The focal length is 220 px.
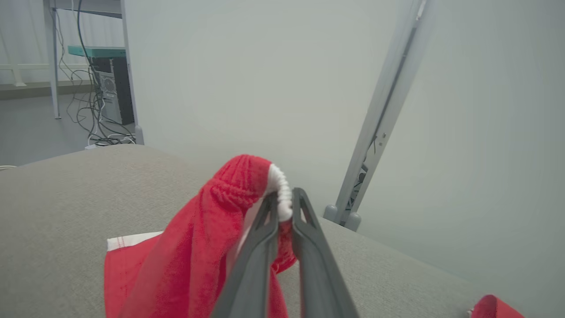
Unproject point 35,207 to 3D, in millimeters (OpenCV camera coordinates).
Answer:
(-356, 45, 300)

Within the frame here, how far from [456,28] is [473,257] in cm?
54.7

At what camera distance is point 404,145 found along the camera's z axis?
543 millimetres

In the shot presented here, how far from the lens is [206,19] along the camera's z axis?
2.138 ft

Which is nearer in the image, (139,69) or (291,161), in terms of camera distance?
(291,161)

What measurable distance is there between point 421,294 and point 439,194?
35.2 centimetres

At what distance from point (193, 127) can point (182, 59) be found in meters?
0.233

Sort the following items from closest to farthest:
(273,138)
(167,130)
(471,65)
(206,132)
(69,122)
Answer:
(471,65) → (273,138) → (206,132) → (167,130) → (69,122)

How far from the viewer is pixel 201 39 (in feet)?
2.249

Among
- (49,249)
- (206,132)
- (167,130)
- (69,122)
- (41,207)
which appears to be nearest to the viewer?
(49,249)

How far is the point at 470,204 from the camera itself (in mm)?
518

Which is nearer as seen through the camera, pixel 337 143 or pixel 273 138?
pixel 337 143

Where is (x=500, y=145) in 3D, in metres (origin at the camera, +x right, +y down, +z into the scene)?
(0.471, -0.067, 0.452)

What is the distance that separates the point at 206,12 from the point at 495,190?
903 mm

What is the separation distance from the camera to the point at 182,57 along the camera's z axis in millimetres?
742

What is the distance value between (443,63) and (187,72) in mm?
748

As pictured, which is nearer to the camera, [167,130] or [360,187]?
[360,187]

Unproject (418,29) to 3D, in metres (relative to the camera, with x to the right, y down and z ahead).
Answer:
(0.290, -0.312, 0.452)

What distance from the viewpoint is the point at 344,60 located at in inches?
20.99

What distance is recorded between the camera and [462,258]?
1.867ft

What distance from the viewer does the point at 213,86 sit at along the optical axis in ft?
2.397

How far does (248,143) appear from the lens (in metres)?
0.749

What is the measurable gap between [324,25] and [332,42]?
0.141ft
